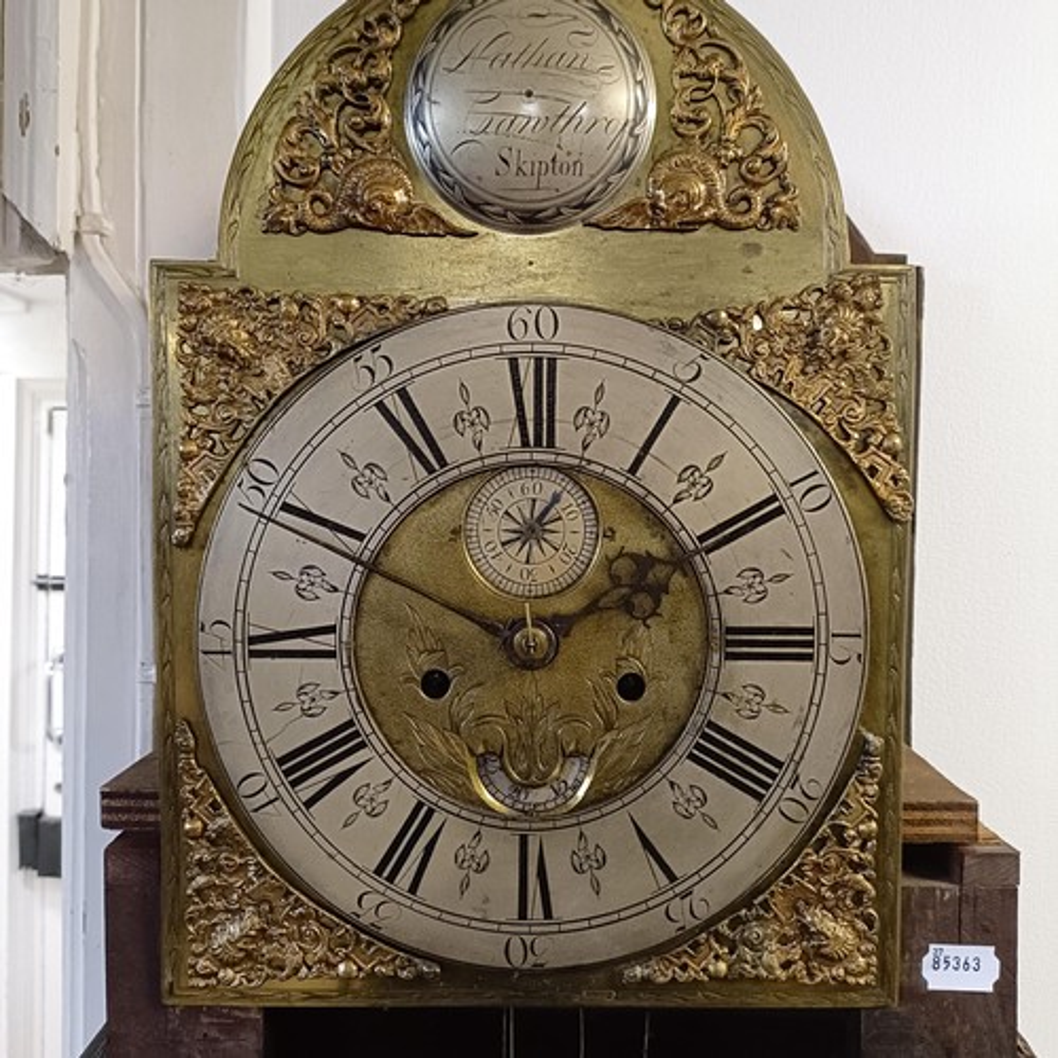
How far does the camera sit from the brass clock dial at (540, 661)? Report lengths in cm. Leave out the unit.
72.8
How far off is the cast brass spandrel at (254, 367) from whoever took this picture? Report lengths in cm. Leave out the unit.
73.4
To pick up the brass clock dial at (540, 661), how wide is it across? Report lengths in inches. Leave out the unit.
10.8
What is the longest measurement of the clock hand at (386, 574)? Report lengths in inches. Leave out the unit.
4.8
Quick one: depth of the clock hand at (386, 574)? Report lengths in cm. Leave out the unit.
73.1
